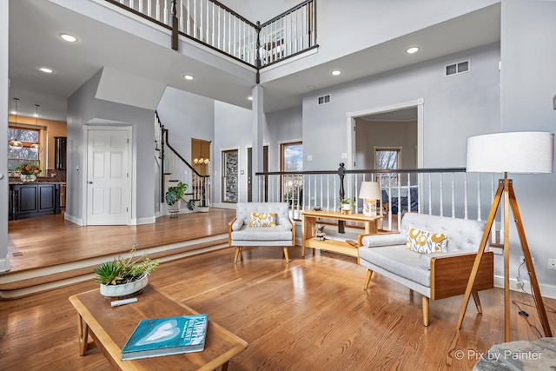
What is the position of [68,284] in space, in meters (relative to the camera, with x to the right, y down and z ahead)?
(-2.31, 1.09, 2.91)

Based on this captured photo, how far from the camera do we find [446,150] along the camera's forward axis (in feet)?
13.9

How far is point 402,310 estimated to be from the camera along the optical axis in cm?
235

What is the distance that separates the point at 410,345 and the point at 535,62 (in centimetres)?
304

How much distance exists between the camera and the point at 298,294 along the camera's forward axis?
8.76ft

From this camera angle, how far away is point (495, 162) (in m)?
1.79

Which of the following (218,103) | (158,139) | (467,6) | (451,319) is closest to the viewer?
(451,319)

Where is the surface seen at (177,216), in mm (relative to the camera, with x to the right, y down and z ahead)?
(-2572, 802, 6793)

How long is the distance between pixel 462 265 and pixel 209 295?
2287 mm

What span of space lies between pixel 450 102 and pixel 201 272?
4470mm

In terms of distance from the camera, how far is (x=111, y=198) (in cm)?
550

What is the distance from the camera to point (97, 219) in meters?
5.44

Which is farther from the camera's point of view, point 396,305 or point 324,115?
point 324,115

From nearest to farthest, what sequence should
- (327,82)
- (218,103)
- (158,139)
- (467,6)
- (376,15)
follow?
(467,6) < (376,15) < (327,82) < (158,139) < (218,103)

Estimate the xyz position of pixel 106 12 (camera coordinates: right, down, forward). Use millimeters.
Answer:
(-2094, -2110, 3234)

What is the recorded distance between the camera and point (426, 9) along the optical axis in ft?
11.0

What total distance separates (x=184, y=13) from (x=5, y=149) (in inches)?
156

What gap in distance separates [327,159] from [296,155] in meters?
1.86

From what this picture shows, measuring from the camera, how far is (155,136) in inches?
256

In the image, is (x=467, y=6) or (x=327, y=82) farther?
(x=327, y=82)

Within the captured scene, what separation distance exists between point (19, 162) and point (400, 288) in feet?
34.5

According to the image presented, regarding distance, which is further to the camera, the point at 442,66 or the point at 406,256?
the point at 442,66

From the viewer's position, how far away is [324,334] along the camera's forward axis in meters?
1.97
